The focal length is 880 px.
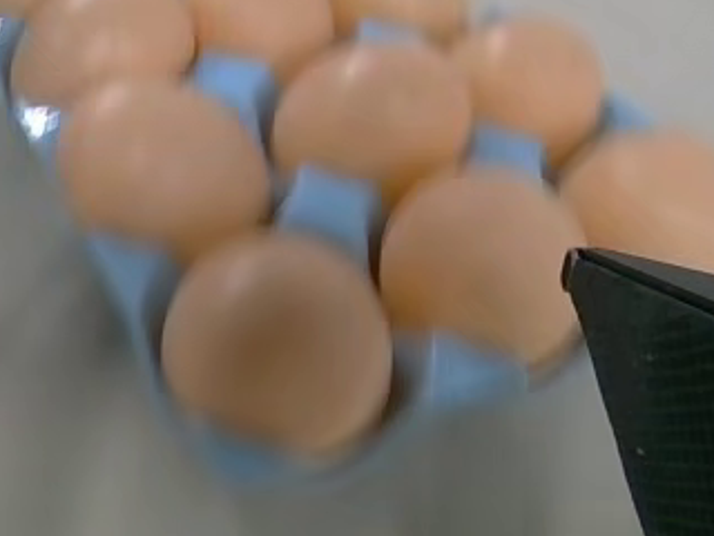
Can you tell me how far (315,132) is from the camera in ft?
0.630

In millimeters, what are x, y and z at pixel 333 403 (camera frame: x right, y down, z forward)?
(-4, 22, 145)

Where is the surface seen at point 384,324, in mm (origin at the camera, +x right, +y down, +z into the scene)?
(4, 10, 155)

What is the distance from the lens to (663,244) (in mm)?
190

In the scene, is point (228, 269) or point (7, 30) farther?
point (7, 30)

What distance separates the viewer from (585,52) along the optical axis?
0.729 ft

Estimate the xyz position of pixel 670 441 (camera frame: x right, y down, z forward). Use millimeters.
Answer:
(29, 16, 88)

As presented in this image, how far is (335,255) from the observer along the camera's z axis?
0.508 feet

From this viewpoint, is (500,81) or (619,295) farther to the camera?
(500,81)

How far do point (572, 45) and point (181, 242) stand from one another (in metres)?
0.113

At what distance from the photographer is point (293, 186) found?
184 millimetres

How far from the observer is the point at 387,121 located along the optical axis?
0.190m

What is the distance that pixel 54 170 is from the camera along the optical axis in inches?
6.87

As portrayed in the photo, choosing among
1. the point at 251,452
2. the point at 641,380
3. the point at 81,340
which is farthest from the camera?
the point at 81,340

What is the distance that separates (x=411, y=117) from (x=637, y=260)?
95 millimetres

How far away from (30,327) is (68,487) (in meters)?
0.044

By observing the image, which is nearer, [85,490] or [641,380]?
[641,380]

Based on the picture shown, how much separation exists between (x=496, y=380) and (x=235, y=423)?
4.9cm

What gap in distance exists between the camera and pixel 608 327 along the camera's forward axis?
10.2 centimetres

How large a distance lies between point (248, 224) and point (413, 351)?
0.042 metres

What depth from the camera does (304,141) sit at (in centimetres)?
19.2

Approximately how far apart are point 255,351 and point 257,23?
0.351 feet

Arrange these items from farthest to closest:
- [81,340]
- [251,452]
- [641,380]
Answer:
[81,340] > [251,452] > [641,380]
